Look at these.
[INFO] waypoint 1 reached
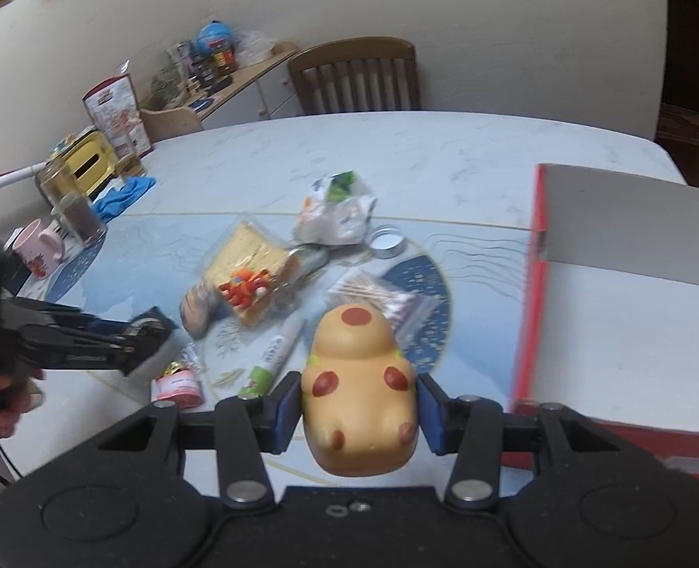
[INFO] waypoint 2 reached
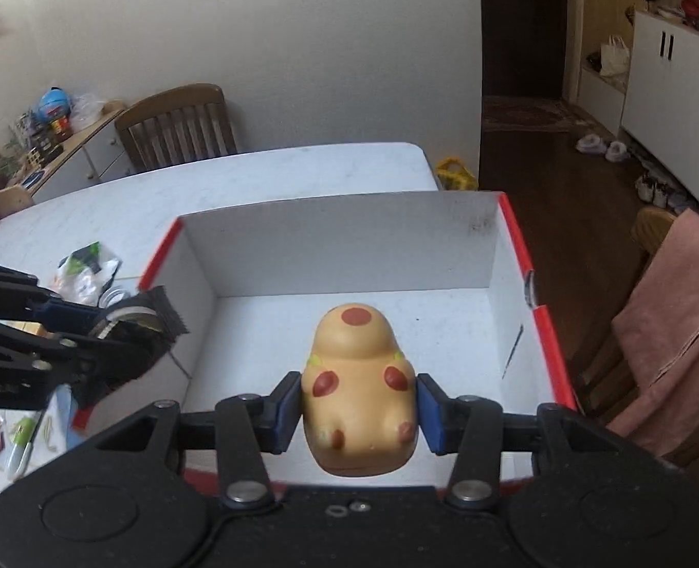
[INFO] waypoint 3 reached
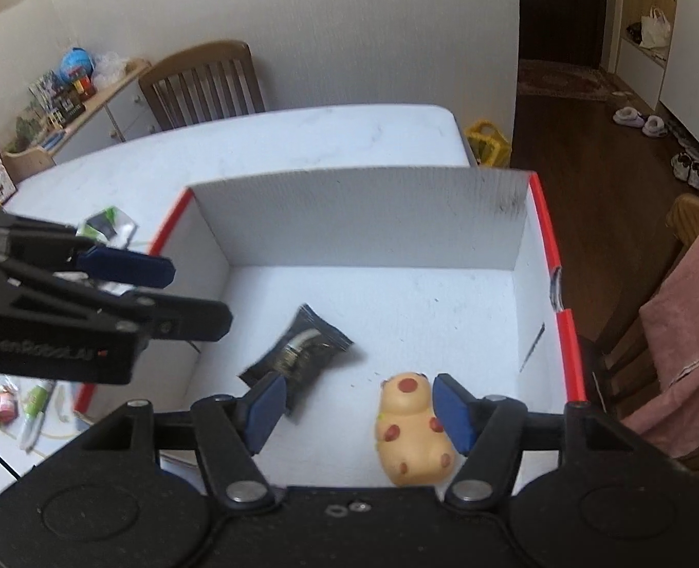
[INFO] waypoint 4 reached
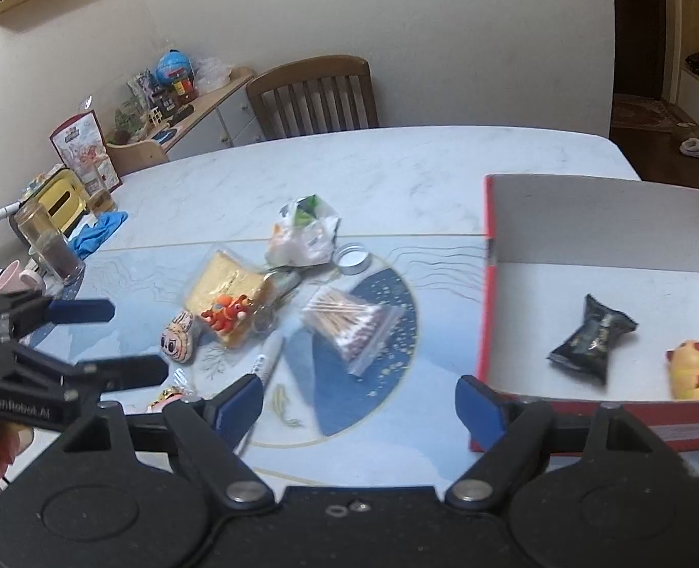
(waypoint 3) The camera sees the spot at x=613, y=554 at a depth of 0.034 metres.
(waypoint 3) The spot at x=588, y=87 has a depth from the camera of 1.947 metres.
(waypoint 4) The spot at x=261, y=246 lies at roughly 0.498 metres from the camera.
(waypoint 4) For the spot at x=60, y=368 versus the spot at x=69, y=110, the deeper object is the spot at x=69, y=110.
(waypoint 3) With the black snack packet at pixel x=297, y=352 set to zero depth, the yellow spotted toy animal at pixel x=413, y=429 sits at -0.062 metres.
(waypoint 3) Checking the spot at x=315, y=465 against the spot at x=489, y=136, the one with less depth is the spot at x=315, y=465.
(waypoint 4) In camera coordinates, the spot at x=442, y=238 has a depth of 0.425 metres.
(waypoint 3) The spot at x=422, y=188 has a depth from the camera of 0.266 metres.
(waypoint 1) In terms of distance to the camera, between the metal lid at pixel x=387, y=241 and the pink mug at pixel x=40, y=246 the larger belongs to the pink mug.
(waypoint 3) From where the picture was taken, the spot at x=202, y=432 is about 0.074 metres away.
